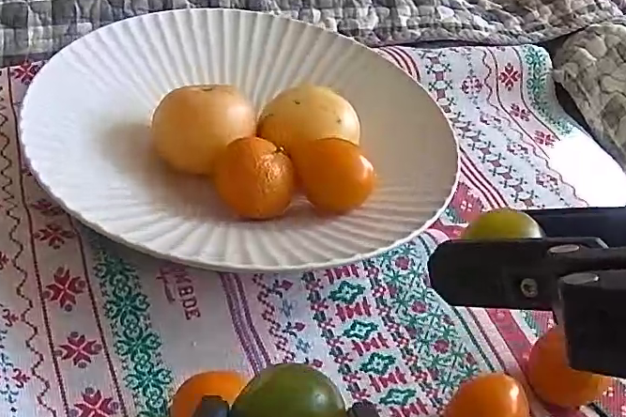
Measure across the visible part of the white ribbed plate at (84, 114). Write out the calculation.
Real size ≈ 20.8 cm
Edge pixels: (20, 124), (457, 158)
Apparent size = √((457 - 20)² + (158 - 124)²) = 438 px
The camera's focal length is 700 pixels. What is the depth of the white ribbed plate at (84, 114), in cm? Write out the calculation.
Distance from the camera = focal length × real size / apparent size = 700 × 20.8 / 438 = 33.2 cm
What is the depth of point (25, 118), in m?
0.30
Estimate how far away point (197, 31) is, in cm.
39.2
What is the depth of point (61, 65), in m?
0.34
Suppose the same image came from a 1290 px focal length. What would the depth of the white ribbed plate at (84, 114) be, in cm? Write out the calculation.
Distance from the camera = focal length × real size / apparent size = 1290 × 20.8 / 438 = 61.3 cm
